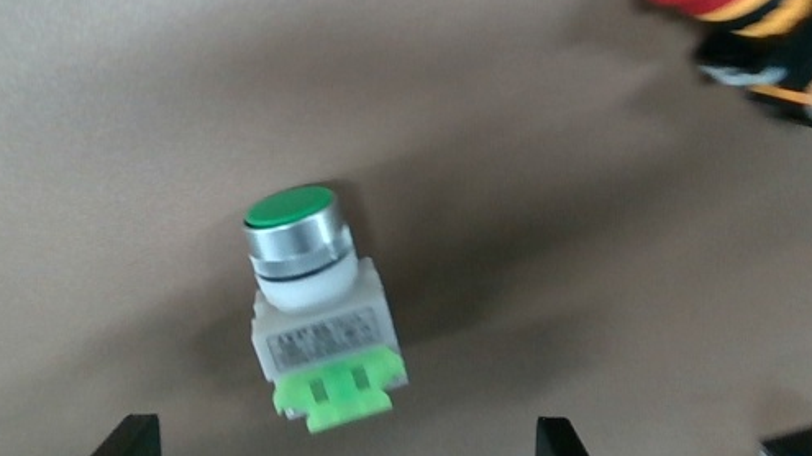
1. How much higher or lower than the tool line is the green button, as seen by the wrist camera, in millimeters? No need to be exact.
57 up
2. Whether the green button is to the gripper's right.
No.
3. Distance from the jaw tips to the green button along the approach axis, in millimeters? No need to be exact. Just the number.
13
